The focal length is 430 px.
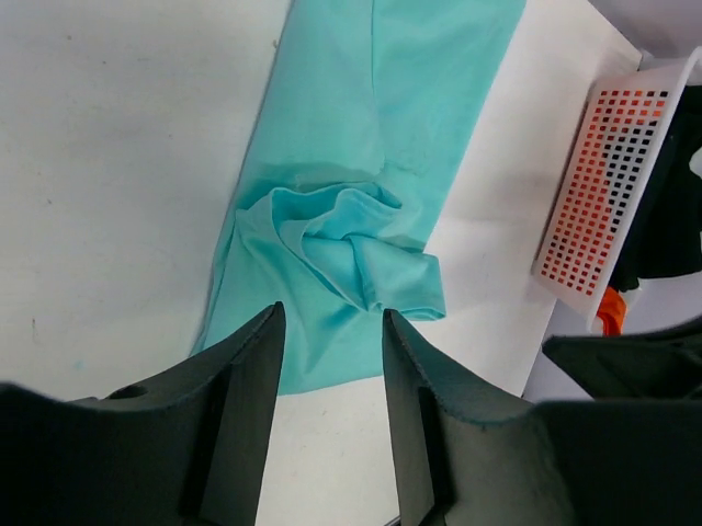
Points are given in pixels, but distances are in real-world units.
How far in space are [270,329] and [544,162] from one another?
0.511 metres

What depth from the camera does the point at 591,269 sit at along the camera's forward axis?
0.533 m

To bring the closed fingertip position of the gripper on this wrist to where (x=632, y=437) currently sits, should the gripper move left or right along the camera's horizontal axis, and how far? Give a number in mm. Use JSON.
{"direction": "right", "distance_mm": 27}

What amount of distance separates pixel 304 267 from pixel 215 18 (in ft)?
0.512

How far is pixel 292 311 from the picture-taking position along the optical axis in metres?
0.300

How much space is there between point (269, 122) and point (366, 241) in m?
0.113

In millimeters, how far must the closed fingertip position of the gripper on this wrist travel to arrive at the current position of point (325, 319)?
176

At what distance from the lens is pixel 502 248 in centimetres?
53.8

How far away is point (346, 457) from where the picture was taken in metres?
0.470

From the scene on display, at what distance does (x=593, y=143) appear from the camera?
536 millimetres

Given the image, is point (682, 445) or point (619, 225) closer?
point (682, 445)

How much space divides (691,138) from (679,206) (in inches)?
3.60

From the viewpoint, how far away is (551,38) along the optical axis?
447 millimetres

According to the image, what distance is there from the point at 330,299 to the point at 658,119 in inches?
16.79

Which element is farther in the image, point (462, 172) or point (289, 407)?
point (462, 172)

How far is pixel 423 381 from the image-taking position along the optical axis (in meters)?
0.083

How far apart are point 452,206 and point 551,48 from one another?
0.205m

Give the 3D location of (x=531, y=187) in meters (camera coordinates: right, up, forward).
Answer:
(0.227, 0.097, 0.533)

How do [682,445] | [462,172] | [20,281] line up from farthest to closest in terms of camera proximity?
[462,172]
[20,281]
[682,445]

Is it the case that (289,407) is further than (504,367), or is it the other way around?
(504,367)

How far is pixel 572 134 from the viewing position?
55.7 cm

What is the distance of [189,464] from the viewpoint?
2.52 inches

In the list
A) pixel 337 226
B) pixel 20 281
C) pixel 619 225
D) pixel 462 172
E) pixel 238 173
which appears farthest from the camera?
pixel 619 225

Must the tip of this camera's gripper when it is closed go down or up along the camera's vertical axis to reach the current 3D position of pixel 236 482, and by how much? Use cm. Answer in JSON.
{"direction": "down", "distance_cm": 2.8}

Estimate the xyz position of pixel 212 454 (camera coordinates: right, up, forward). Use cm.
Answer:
(-2.4, -3.3, 7.4)

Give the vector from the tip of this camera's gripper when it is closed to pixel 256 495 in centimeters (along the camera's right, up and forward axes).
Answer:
(-1.8, -4.2, -4.0)

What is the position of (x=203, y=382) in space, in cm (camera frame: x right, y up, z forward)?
(-2.8, -2.2, 8.1)
